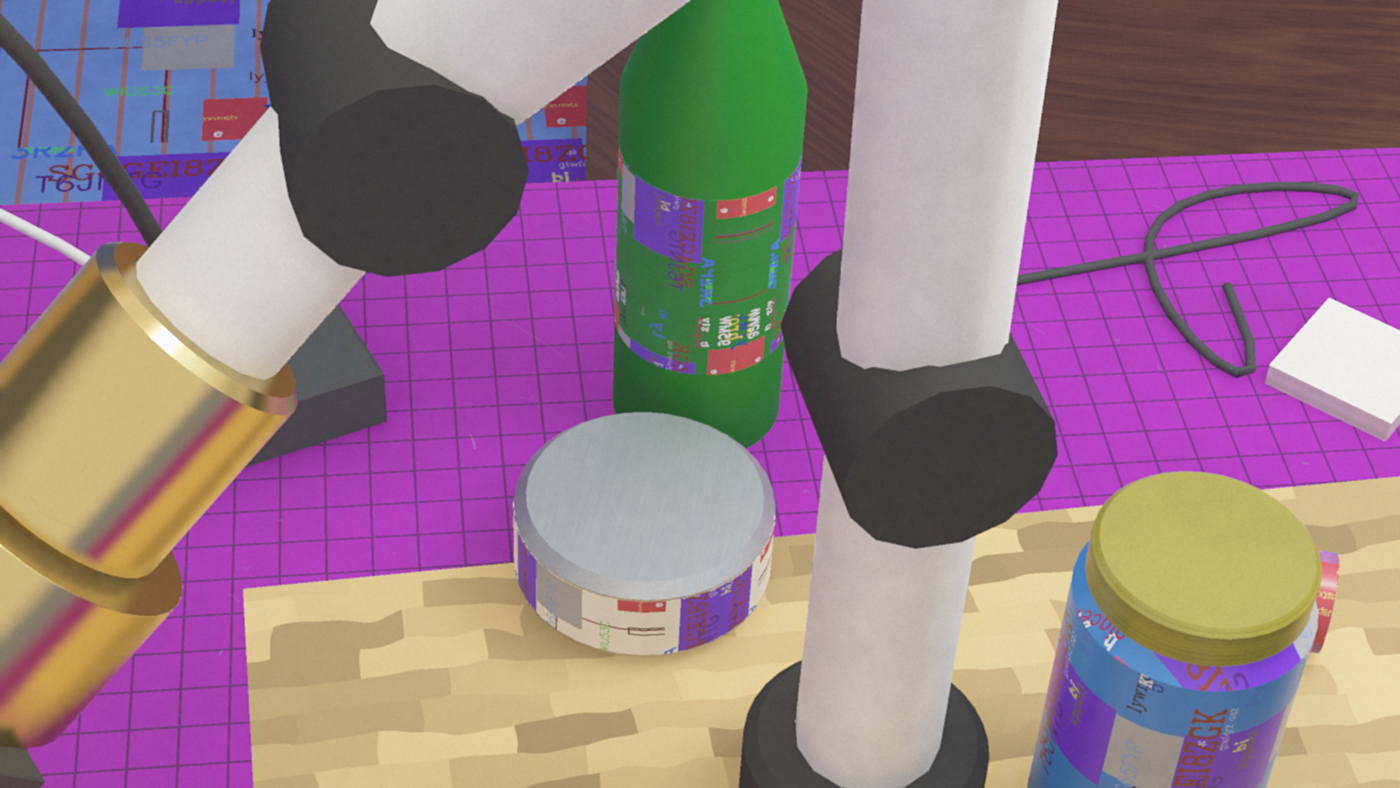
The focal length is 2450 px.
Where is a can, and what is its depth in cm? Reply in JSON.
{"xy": [643, 534], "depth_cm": 78.0}
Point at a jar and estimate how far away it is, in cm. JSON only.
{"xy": [1180, 639], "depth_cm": 64.7}
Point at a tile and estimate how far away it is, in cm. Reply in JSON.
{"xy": [1344, 368], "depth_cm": 89.2}
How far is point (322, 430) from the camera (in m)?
0.848
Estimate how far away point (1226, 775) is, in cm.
68.2
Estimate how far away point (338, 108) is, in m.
0.548
